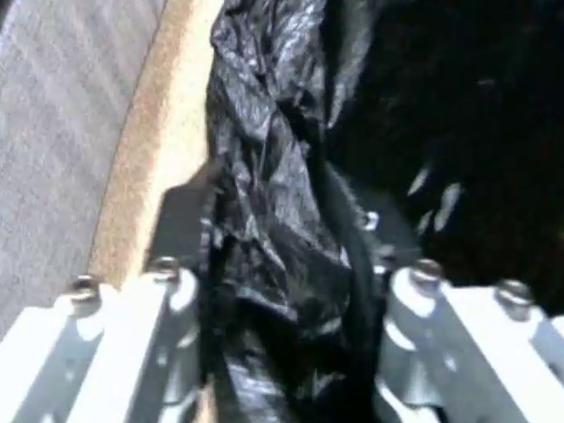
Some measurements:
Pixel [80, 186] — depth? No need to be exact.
40 cm.
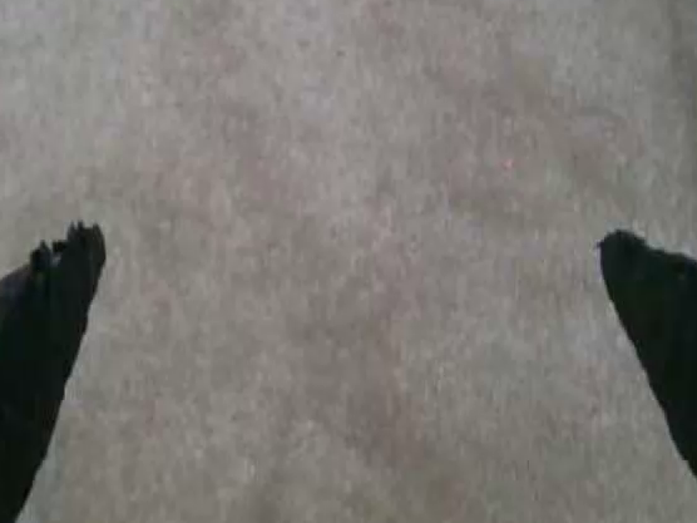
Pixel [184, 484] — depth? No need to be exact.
30 cm.
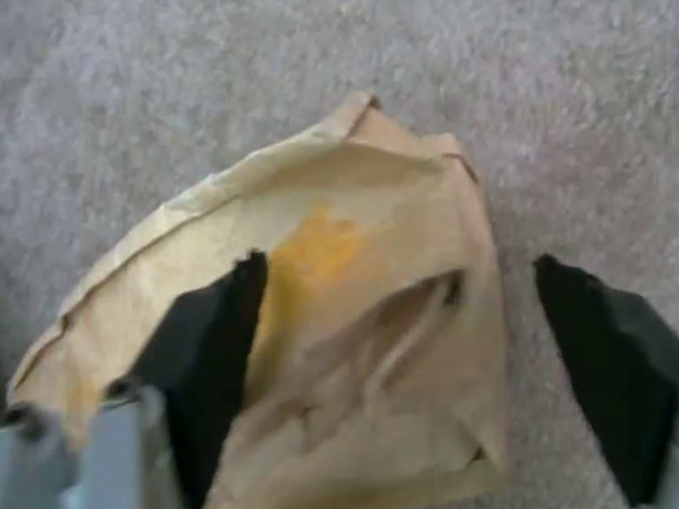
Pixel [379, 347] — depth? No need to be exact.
12 cm.
